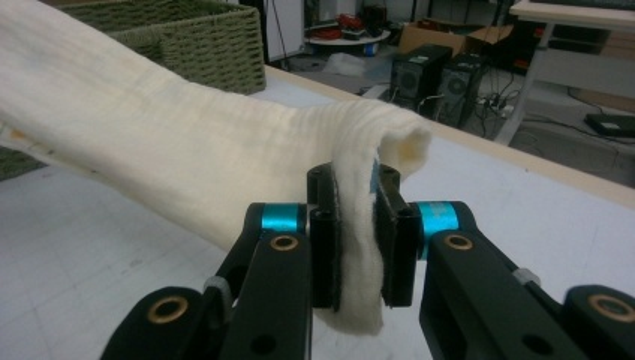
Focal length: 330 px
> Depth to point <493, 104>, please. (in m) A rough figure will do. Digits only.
2.0
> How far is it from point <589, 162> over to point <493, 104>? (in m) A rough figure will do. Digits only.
0.6
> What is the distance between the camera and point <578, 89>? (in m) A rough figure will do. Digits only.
2.1
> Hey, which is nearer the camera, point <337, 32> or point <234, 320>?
point <234, 320>
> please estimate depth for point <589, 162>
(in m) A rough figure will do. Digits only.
1.5
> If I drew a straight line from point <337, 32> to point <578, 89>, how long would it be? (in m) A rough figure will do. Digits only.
1.9
